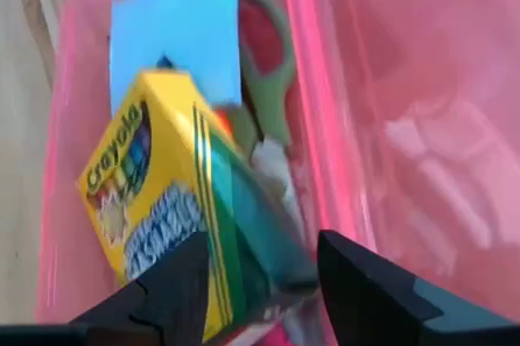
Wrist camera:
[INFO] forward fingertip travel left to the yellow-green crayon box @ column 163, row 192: 2.9 centimeters.
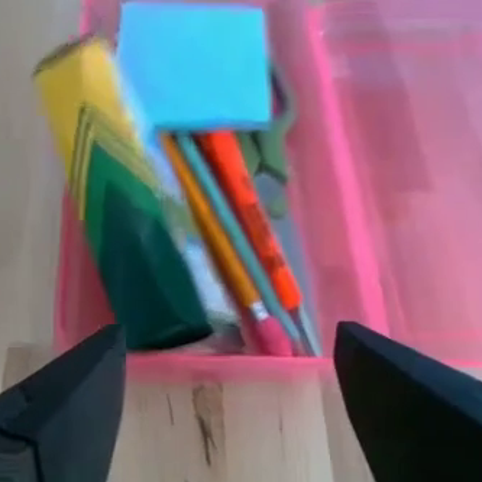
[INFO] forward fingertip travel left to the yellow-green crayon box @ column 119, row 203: 3.9 centimeters.
